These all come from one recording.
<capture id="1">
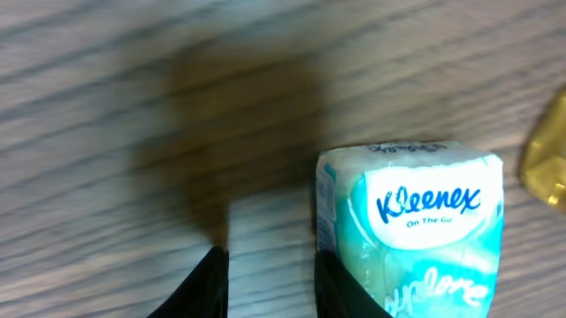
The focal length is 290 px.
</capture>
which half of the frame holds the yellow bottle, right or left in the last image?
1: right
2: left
1
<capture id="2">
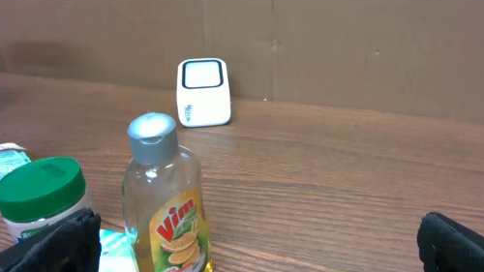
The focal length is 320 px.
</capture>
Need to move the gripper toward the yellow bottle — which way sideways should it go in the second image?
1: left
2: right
1
